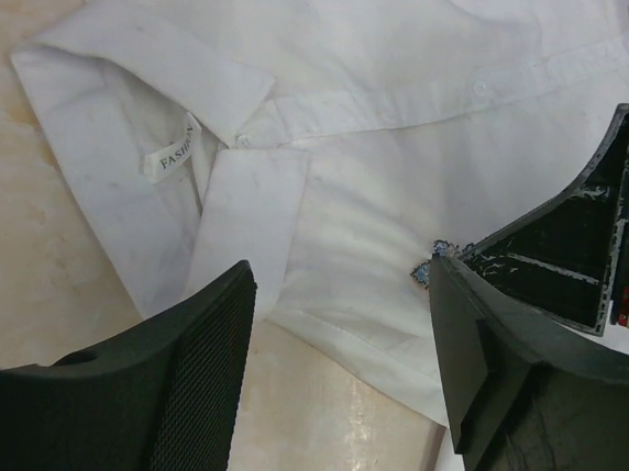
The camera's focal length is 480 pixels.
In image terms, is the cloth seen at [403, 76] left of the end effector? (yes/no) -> No
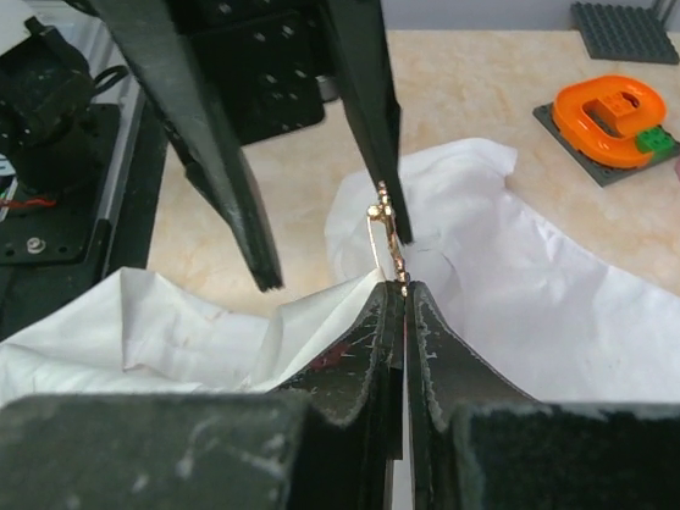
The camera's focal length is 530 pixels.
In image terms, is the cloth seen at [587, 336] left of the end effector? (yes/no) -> No
